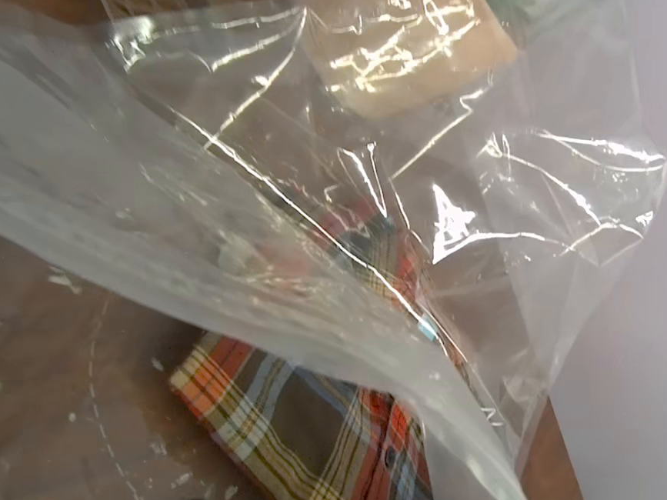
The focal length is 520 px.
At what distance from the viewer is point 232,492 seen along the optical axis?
31.0cm

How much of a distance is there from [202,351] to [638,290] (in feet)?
1.902

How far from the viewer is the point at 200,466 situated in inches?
11.84

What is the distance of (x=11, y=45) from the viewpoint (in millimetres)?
288

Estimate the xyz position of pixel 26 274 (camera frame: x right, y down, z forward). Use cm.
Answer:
(-13.3, 0.8, 26.9)

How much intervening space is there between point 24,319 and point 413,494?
25.9cm

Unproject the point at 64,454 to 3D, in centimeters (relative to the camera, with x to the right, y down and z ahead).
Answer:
(-11.0, 7.9, 26.0)

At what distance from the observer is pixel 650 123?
61.7cm

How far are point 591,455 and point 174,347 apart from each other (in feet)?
2.026

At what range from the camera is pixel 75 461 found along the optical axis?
262mm

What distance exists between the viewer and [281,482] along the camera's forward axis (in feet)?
1.008

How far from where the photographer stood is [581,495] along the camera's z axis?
0.660 metres

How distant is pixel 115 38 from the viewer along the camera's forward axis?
0.331 m

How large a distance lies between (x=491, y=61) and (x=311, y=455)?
32.0 centimetres

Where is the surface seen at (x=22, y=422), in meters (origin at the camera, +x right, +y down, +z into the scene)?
(-0.123, 0.064, 0.253)

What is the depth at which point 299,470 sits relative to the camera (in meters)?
0.315
